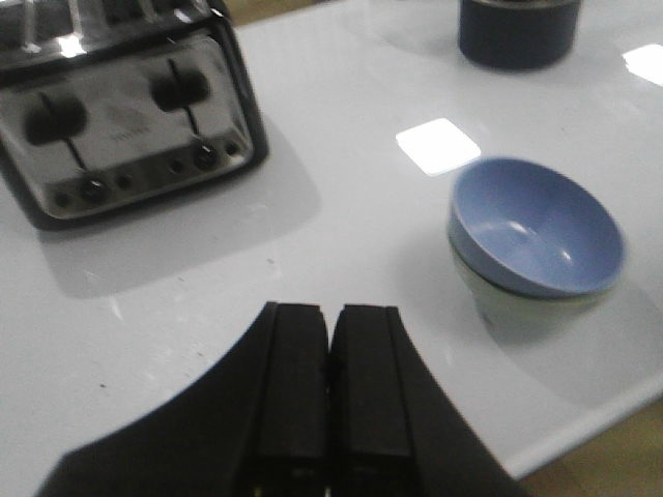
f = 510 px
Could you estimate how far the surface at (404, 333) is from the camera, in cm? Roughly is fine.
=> 10 cm
